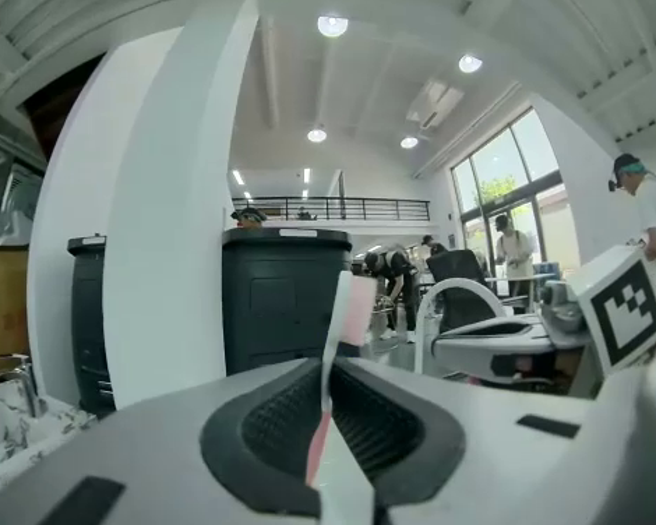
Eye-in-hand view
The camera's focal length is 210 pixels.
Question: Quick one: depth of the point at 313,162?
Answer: I'd say 5.95 m.

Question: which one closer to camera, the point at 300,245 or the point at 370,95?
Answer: It looks like the point at 300,245 is nearer.

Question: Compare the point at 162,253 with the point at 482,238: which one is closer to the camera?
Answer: Should be the point at 162,253.

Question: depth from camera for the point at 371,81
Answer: 3.94 m from the camera.

